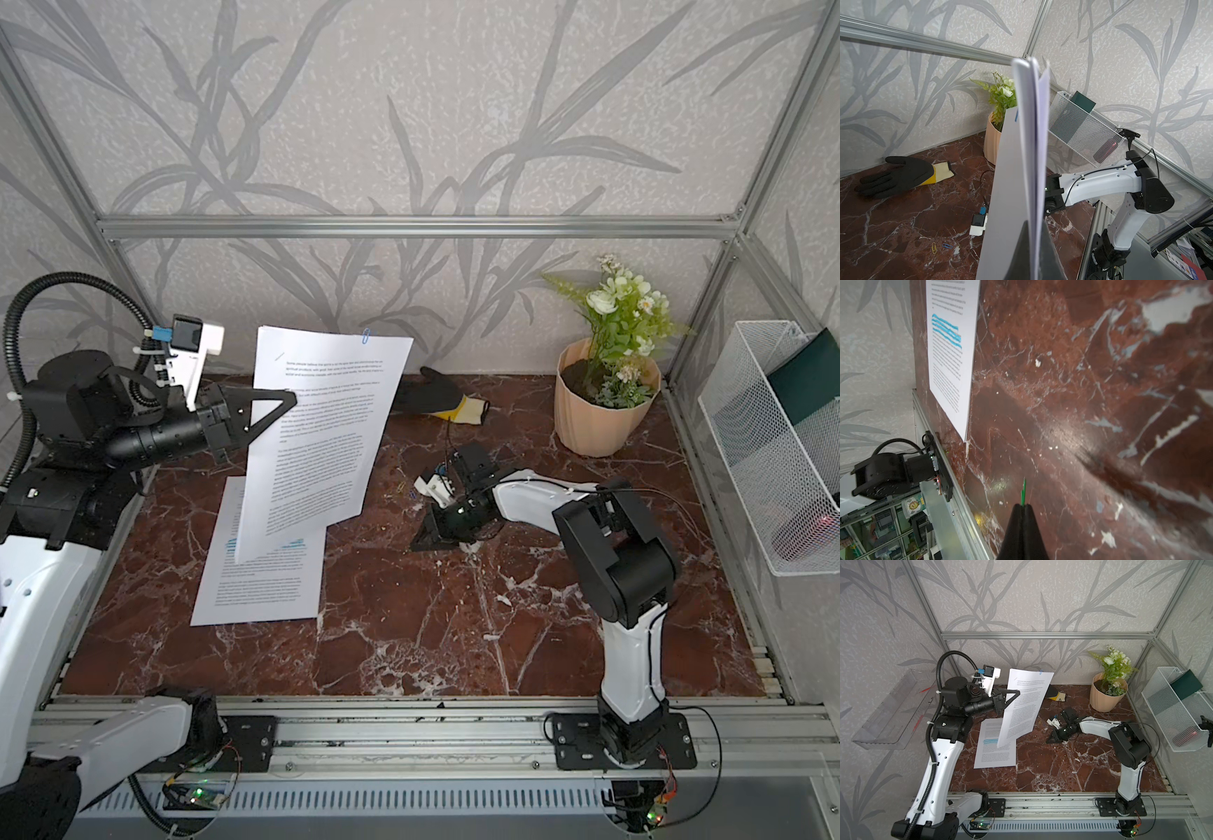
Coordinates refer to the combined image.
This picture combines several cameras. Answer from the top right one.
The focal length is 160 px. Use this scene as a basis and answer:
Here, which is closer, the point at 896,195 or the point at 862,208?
the point at 862,208

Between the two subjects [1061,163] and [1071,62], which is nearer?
[1071,62]

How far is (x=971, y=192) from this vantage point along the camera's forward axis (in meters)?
0.600

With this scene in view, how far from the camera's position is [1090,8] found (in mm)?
657

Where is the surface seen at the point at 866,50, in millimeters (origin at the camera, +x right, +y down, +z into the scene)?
(-374, -197, 392)

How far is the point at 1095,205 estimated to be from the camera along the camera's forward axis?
858mm

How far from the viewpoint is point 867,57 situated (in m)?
0.400

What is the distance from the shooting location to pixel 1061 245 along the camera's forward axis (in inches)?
22.65

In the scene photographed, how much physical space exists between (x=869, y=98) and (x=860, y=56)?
4.15 inches

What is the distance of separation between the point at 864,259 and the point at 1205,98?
3.625ft

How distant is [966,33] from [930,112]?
0.297 meters

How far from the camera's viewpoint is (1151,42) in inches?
22.77

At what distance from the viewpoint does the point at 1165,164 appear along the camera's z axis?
63.3cm

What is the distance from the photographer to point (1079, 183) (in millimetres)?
376

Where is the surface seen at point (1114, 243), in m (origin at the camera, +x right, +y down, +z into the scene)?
(0.280, 0.306, 0.481)

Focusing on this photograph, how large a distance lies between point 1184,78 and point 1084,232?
2.256 ft

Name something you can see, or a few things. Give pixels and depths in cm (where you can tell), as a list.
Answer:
- yellow paperclip (934, 247): 43.9 cm
- black-and-yellow glove (897, 176): 50.7 cm
- blue paperclip (1017, 116)

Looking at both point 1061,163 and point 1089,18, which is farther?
point 1061,163
